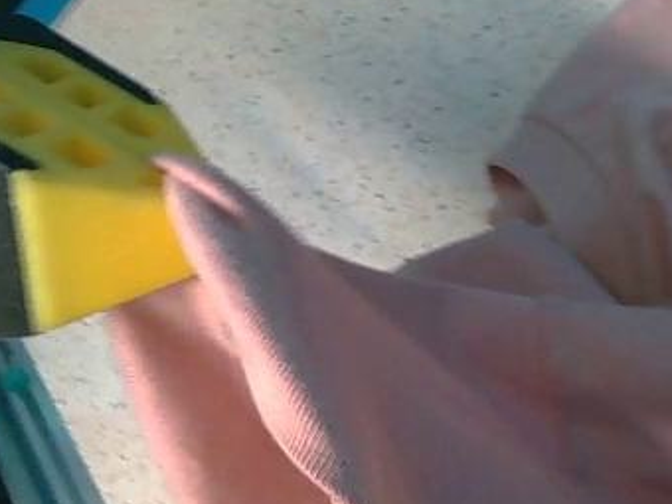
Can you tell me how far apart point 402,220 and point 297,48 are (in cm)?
13.7

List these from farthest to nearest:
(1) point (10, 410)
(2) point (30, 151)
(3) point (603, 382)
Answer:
(1) point (10, 410), (3) point (603, 382), (2) point (30, 151)

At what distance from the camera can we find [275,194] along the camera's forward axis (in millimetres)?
401

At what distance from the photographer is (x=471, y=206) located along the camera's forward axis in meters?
0.334

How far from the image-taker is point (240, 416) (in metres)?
0.160

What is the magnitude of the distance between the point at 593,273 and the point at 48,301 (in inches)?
6.57

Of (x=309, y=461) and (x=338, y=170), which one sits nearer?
(x=309, y=461)

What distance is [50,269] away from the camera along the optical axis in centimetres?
14.4

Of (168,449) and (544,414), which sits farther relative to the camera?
(544,414)

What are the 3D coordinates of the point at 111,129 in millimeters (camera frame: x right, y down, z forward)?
(-45, -25, 158)

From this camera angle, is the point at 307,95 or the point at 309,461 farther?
the point at 307,95

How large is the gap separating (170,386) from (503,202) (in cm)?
18.9

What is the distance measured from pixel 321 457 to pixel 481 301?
0.321ft

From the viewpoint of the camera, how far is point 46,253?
0.467 feet

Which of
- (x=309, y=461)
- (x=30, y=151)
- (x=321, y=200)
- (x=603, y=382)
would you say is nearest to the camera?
(x=309, y=461)

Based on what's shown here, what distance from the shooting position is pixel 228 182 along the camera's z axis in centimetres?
14.8

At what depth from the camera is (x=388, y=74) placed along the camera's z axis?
0.389 meters

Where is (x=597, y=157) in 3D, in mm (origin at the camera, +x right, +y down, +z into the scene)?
(89, -32, 262)

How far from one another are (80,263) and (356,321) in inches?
2.08

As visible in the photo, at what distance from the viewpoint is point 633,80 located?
0.285 meters

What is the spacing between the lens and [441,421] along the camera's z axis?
0.154 meters

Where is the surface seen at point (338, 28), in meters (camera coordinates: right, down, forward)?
(0.002, -0.120, 0.420)
